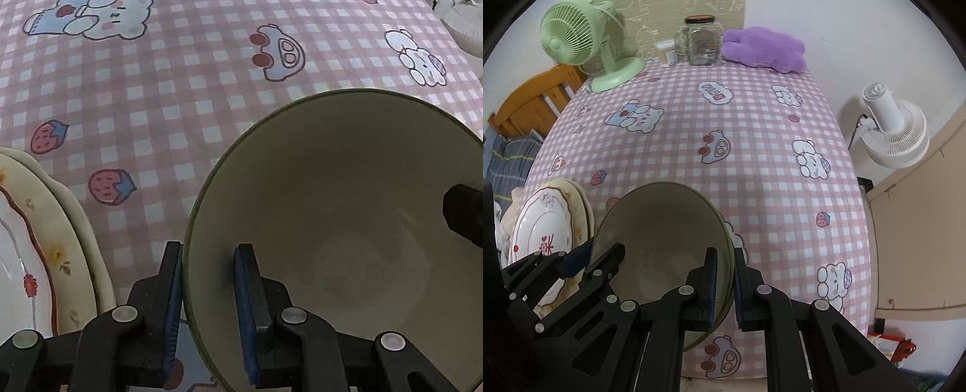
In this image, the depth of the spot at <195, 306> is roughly 4 inches.
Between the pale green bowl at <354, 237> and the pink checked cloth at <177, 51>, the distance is 8 inches.
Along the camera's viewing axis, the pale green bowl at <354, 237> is 6 inches out.
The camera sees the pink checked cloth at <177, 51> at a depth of 10 inches.
